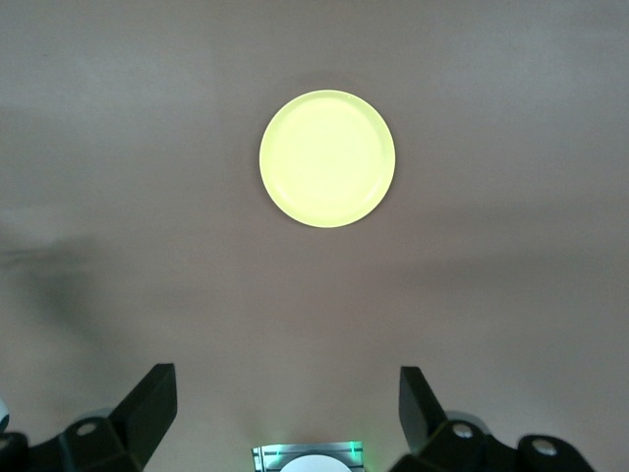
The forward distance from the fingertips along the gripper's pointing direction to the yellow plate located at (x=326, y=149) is 37.6 cm.
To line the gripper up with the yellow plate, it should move 2.8 cm right and 13.7 cm up.
